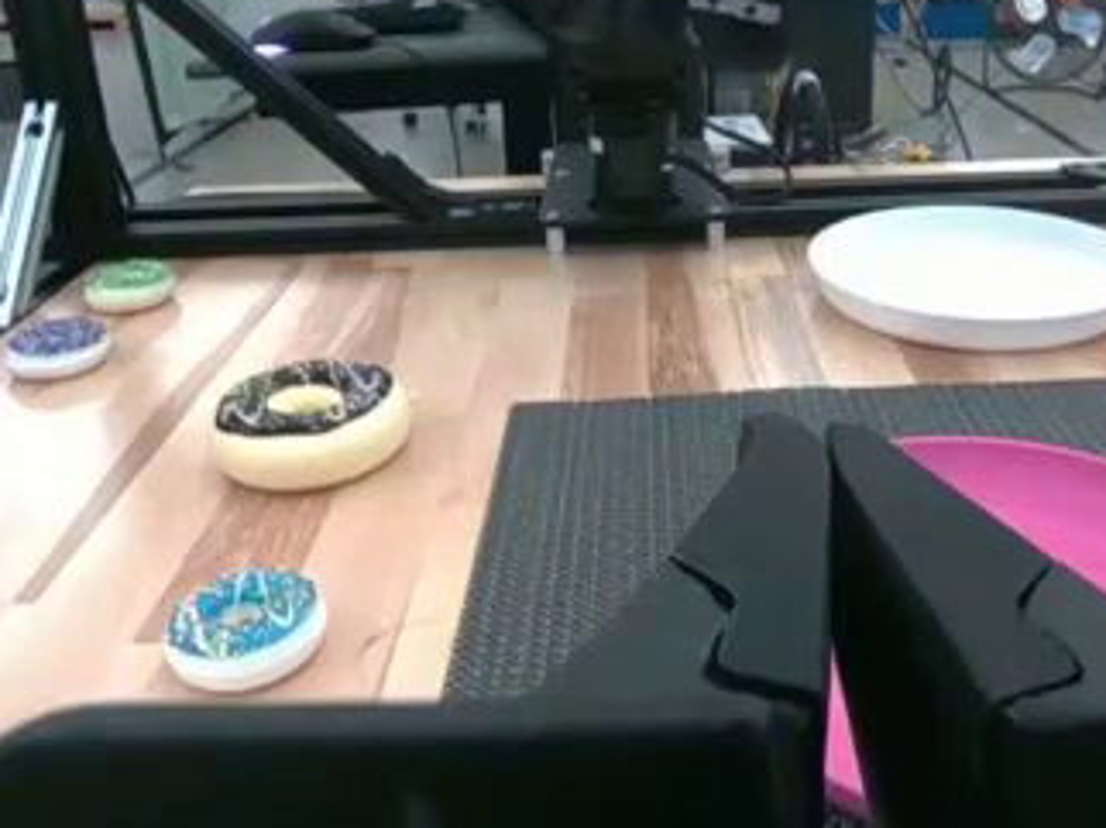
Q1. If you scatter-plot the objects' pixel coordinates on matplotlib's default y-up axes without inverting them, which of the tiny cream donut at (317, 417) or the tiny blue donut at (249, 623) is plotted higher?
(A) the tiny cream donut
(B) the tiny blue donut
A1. B

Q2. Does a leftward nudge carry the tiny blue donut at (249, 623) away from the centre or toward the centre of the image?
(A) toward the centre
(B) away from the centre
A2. B

